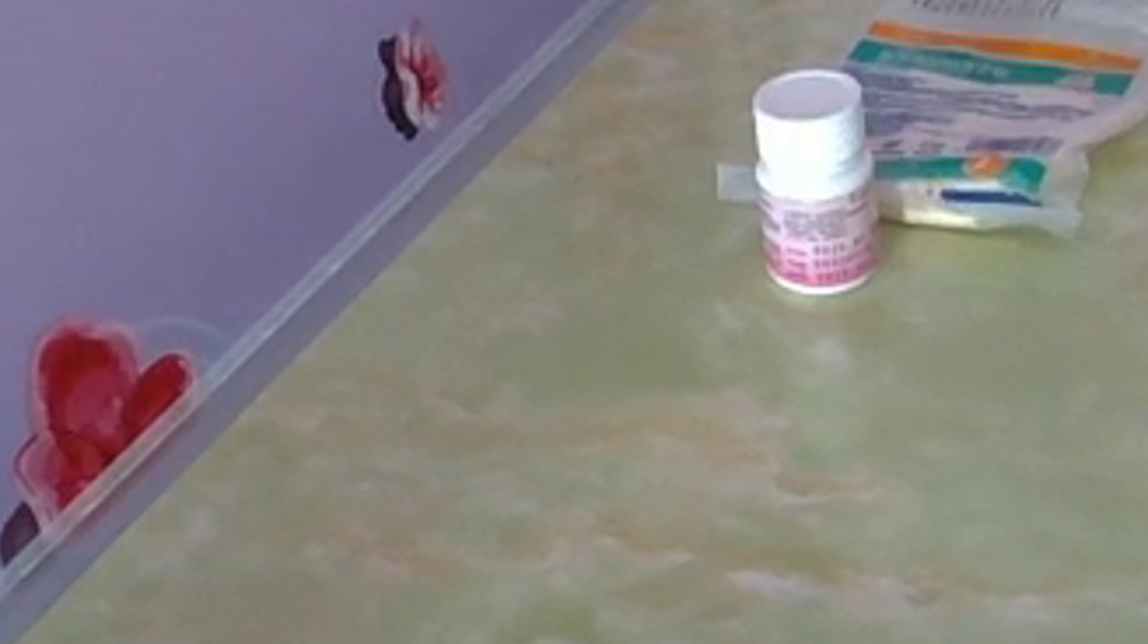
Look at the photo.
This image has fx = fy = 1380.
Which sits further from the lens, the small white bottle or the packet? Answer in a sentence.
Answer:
Of the packet and the small white bottle, the camera is farther from the packet.
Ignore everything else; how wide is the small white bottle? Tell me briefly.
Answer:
For the small white bottle, the width is 2.6 cm.
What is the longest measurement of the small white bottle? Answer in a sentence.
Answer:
In the real world, the longest dimension of the small white bottle is about 5.5 cm.
